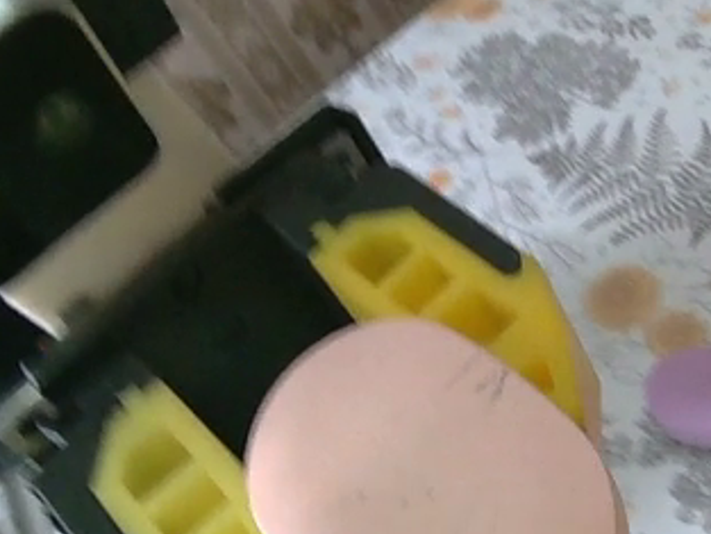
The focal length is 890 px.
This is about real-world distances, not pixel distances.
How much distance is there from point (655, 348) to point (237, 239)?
29.4 centimetres

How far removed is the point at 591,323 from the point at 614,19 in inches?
10.31

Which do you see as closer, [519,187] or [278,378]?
[278,378]

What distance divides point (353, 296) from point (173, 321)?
4.1 cm

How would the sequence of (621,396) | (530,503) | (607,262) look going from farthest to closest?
(607,262)
(621,396)
(530,503)

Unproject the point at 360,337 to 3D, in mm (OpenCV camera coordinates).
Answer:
(1, 11, 135)

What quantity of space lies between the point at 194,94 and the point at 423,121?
22.6 cm

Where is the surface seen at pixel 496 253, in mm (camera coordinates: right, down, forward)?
(24, -2, 152)

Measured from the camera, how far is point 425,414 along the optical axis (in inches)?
4.85

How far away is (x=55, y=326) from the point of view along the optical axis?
184 mm

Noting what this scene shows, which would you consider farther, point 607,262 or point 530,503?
point 607,262

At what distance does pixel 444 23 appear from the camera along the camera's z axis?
0.71 meters

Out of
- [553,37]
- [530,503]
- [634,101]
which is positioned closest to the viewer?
[530,503]

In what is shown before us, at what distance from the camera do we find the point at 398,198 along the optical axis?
165mm

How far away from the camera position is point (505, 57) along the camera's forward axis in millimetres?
637

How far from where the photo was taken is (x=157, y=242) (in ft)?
0.62

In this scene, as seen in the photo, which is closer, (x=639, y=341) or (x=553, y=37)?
(x=639, y=341)

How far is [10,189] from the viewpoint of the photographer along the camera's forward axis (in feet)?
0.47

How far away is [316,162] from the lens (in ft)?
0.59

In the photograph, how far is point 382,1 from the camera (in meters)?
0.80

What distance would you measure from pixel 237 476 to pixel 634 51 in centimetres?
50.2

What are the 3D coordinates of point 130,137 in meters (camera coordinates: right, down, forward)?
(-0.036, -0.021, 0.151)

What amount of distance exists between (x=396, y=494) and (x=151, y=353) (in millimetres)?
72
